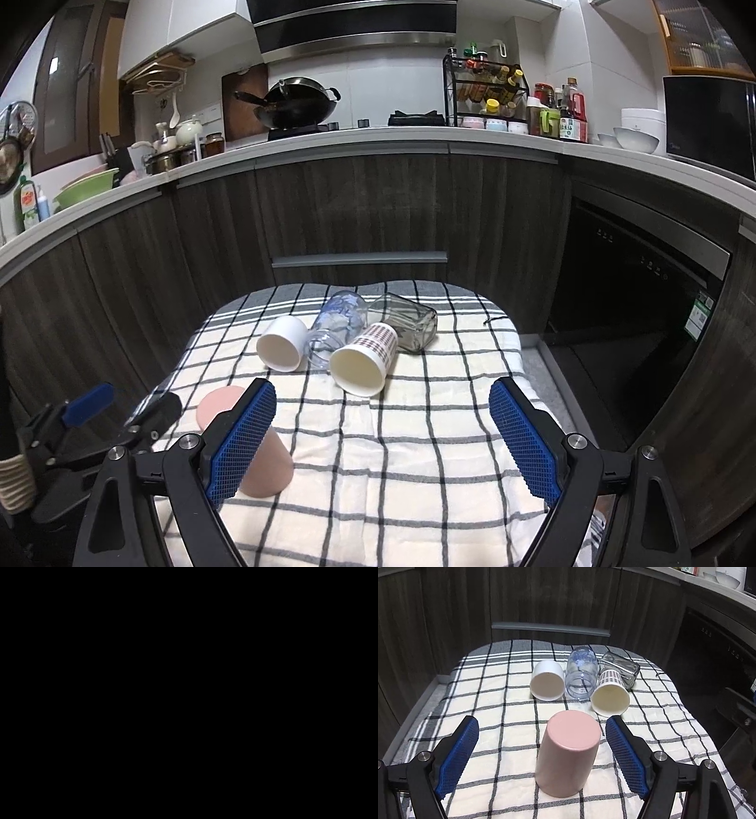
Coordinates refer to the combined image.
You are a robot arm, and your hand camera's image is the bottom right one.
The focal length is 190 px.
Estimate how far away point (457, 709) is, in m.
0.332
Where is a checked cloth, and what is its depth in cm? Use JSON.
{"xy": [498, 705], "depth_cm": 35.6}
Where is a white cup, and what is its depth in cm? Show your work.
Pixel: (548, 681)
Endpoints: (547, 659), (547, 701)
Apparent span = 701 - 659 = 42 px
True span ≈ 8.3 cm
Depth = focal length × true span / apparent span = 190 × 8.3 / 42 = 37.5 cm
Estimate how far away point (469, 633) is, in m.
0.928
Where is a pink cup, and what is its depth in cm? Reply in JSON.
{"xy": [567, 753], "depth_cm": 16.7}
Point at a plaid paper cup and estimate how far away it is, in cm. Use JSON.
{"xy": [610, 696], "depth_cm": 33.3}
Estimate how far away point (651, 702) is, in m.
0.385
